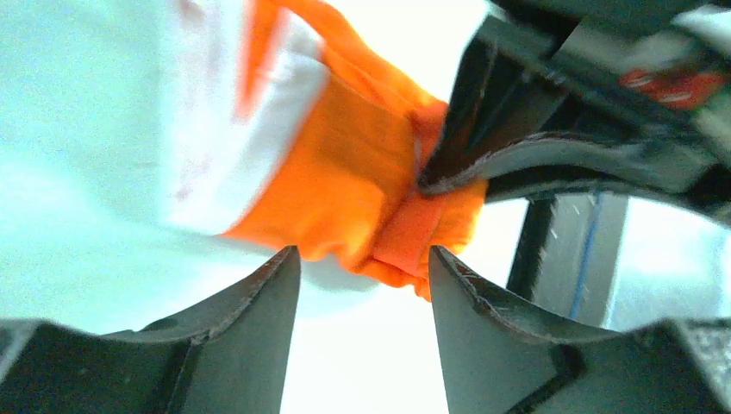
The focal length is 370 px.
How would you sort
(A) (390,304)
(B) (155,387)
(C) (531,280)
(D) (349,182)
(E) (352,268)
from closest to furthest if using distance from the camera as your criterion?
(B) (155,387), (D) (349,182), (E) (352,268), (A) (390,304), (C) (531,280)

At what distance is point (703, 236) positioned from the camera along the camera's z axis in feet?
1.64

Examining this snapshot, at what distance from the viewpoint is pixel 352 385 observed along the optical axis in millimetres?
198

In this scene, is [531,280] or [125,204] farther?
[531,280]

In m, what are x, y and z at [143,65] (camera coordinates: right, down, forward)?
(-0.086, -0.054, 0.140)

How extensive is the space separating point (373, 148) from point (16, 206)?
0.13m

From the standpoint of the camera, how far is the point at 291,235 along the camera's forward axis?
0.505 feet

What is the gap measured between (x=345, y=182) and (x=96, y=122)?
0.09 meters

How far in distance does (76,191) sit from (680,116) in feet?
0.59

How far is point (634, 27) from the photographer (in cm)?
8.5

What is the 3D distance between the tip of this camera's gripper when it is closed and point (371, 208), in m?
0.03

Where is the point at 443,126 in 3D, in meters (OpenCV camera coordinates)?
(0.035, -0.037, 0.171)

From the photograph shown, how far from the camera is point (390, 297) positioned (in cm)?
21.1

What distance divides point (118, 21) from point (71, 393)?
0.14 m

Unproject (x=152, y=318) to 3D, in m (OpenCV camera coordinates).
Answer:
(-0.085, 0.044, 0.145)

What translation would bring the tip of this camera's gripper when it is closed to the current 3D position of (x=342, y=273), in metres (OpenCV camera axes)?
(-0.012, 0.015, 0.043)

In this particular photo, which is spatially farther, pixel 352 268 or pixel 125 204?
pixel 352 268

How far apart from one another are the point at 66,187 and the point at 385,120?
12.3 cm

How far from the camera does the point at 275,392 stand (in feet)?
0.35

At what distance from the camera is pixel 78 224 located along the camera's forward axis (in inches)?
5.16

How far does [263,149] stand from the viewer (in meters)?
0.13

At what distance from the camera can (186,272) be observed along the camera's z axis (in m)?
0.15

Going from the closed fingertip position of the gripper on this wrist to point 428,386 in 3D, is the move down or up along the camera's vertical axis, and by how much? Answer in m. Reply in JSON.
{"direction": "down", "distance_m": 0.093}

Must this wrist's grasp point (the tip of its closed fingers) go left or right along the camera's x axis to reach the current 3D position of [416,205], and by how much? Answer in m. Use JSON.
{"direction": "right", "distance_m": 0.026}

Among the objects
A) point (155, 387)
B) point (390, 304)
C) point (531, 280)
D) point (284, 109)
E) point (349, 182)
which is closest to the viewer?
point (155, 387)

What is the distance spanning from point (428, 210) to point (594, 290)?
248 millimetres

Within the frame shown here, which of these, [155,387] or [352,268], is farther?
[352,268]
